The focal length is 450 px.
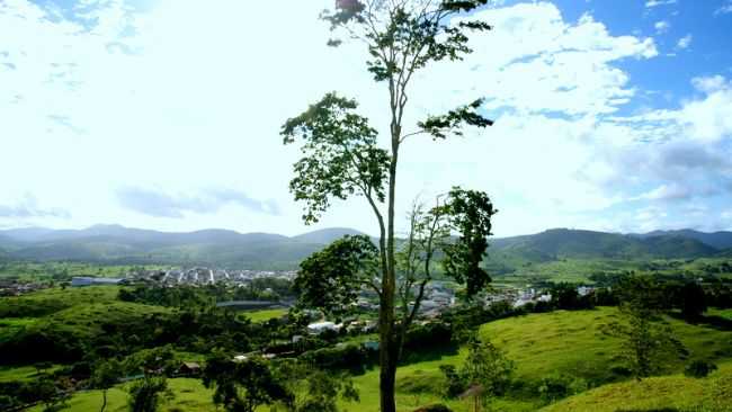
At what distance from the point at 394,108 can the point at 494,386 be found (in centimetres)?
3465

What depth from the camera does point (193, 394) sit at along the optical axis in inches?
3036

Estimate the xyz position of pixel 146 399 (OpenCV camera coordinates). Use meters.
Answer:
(-28.61, 25.23, 58.25)

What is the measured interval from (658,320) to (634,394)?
23.6 metres

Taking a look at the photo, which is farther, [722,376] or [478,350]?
[478,350]

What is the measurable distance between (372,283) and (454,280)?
150 inches

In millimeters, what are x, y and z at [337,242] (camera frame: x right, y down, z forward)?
(-1327, 1691, 20609)

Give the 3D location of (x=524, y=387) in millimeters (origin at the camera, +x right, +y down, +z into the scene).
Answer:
(22120, 25426, 62344)

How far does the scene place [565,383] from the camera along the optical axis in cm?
5991

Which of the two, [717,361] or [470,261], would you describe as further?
[717,361]

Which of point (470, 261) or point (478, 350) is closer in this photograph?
point (470, 261)

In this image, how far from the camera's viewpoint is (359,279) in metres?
20.8

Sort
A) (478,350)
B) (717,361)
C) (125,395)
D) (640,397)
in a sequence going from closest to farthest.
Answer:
(640,397)
(478,350)
(717,361)
(125,395)

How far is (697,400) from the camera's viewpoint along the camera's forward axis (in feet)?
68.6

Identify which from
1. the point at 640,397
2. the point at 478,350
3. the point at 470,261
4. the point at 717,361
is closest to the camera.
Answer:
the point at 470,261

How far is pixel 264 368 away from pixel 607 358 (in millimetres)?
52605

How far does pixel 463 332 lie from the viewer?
40094 mm

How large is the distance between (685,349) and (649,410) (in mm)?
62707

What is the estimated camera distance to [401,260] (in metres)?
22.4

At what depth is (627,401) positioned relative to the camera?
24.6 metres

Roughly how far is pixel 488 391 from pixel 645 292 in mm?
19175

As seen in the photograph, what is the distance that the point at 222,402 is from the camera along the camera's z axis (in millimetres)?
54000

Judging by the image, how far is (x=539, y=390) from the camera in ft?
195
